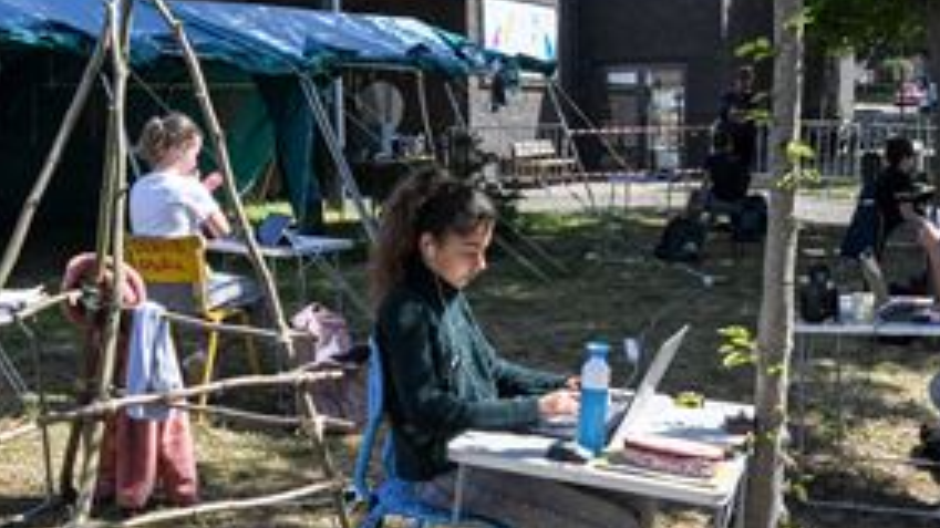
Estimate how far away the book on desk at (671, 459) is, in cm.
337.3
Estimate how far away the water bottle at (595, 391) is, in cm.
341.8
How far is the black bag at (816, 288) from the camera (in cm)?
585.5
